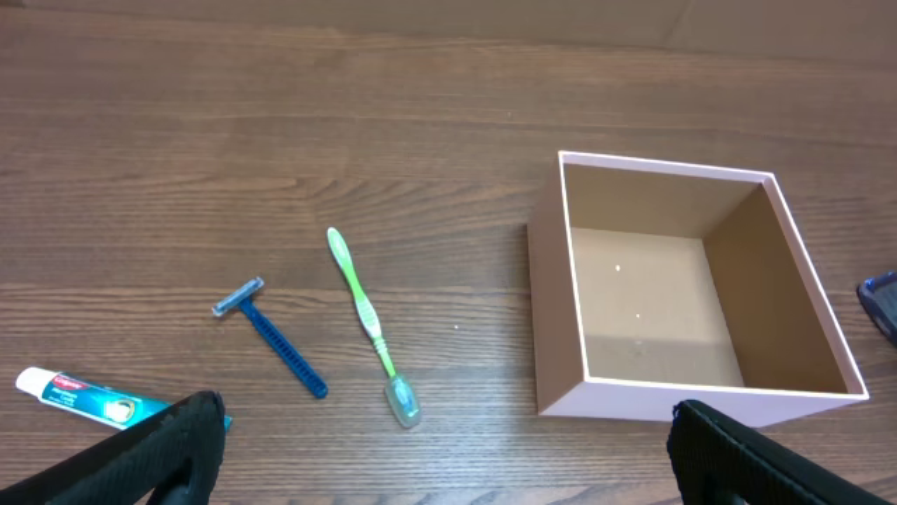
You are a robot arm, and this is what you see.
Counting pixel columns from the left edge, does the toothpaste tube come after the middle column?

No.

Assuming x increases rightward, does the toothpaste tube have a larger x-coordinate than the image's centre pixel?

No.

